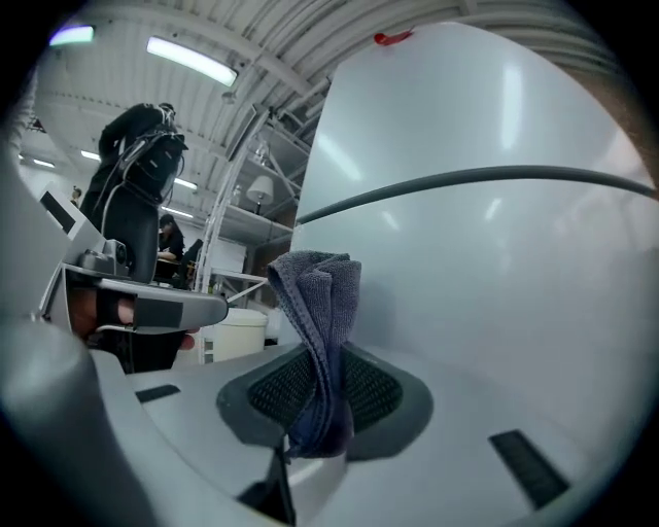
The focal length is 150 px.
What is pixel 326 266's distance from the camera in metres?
0.108

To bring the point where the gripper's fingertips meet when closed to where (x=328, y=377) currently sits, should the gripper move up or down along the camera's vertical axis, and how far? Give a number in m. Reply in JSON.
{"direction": "down", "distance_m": 0.022}

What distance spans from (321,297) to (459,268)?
0.326 ft

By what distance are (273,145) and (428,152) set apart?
161.8cm

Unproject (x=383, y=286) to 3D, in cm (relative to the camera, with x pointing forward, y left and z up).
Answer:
(12.8, -4.7, -1.8)

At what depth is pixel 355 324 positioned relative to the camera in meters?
0.138

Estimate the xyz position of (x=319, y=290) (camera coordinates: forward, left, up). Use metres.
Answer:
(0.099, 0.006, -0.016)

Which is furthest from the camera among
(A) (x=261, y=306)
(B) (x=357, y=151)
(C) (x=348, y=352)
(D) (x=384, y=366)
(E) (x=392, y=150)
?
(A) (x=261, y=306)

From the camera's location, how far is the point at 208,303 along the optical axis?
4.25 inches

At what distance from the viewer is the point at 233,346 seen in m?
0.623

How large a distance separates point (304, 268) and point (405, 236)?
0.287 feet

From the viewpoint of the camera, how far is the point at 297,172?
1.570 meters

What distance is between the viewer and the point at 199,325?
10.1 cm

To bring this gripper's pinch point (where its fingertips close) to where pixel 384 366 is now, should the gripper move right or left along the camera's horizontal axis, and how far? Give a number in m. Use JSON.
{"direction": "right", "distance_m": 0.035}

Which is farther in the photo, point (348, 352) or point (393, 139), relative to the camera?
point (393, 139)

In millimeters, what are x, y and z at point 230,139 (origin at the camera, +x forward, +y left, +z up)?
(1984, 1711, 2192)

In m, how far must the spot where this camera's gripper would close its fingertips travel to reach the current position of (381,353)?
0.056

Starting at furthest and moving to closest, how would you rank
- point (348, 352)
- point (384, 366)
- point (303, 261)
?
point (303, 261)
point (348, 352)
point (384, 366)

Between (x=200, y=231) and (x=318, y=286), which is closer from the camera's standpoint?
(x=318, y=286)

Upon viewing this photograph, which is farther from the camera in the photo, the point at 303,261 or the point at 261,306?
the point at 261,306

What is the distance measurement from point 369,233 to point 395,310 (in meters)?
0.076

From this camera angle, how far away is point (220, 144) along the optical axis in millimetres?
2058

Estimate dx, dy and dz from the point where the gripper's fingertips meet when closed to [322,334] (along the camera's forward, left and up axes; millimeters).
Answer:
(-9, -3, 8)

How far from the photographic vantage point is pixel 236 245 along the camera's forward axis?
1.194 metres

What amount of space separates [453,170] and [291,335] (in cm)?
25.6

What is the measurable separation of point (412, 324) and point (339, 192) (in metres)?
0.168

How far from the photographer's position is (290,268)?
4.08 inches
